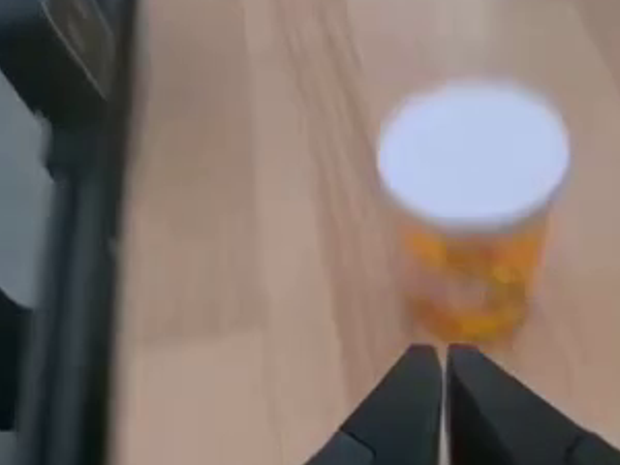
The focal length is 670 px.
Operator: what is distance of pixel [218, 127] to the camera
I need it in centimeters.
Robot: The depth is 28.6 cm.
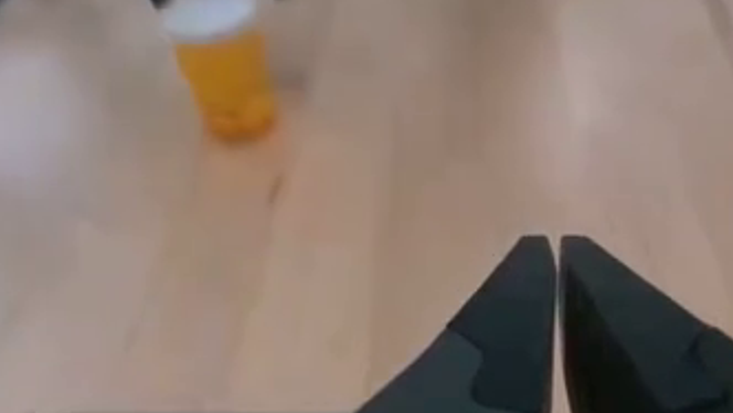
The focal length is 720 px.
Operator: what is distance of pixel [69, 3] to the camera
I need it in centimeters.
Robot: The depth is 50.0 cm.
